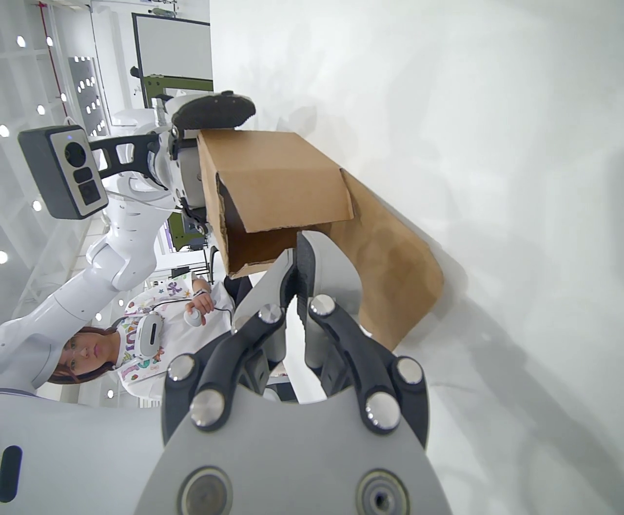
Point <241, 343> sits 7.4 cm from the camera.
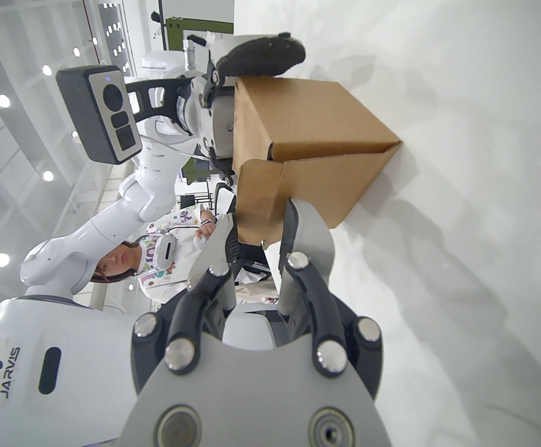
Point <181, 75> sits 20.9 cm from the camera.
